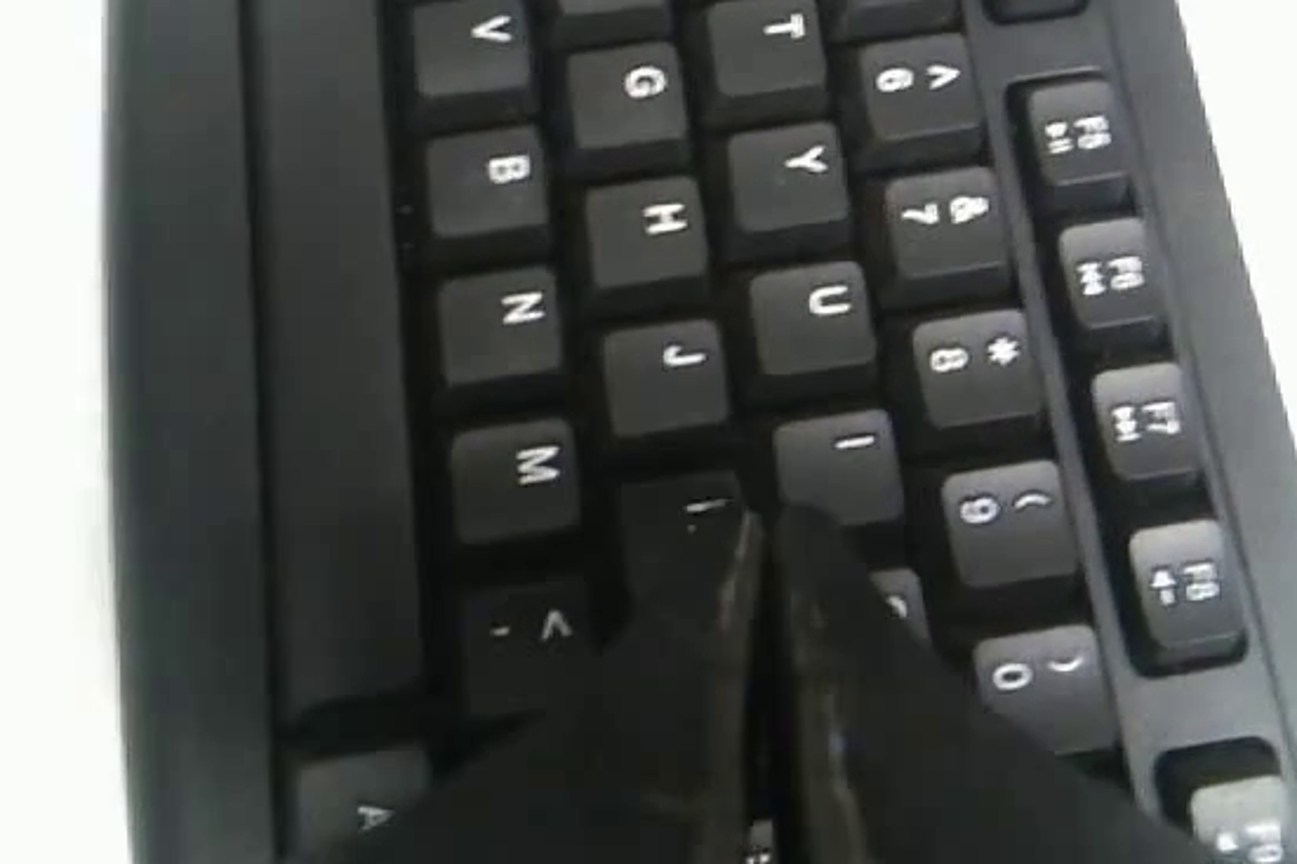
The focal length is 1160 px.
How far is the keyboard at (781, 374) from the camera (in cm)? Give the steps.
Real size ≈ 14.5 cm
Endpoints: (114, 374), (1269, 374)
Apparent size = 1269 - 114 = 1155 px
Depth = focal length * real size / apparent size = 1160 * 14.5 / 1155 = 14.6 cm
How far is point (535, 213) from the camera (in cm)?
14.6
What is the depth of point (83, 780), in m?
0.14
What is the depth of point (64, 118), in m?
0.16
